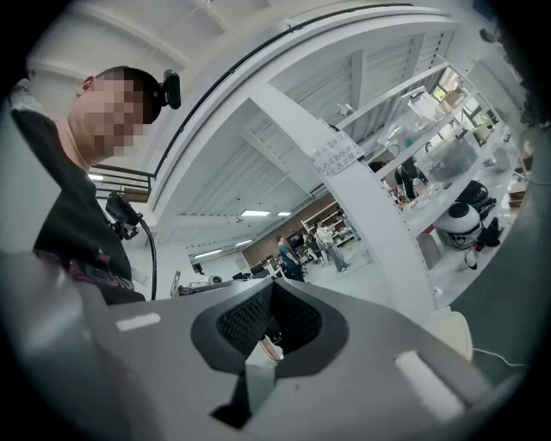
the spot at pixel x=358, y=182 depth value: 24.2 inches
the spot at pixel x=263, y=164 camera depth: 92.6 inches
the spot at pixel x=207, y=184 rearward offset from the spot at pixel x=342, y=143: 54.4 inches
the spot at pixel x=268, y=154 depth: 84.8 inches
straight-line distance the spot at pixel x=342, y=143 to the spot at pixel x=268, y=154: 68.3 inches
the spot at pixel x=362, y=129 vs the spot at pixel x=381, y=225 farther: the spot at pixel x=362, y=129
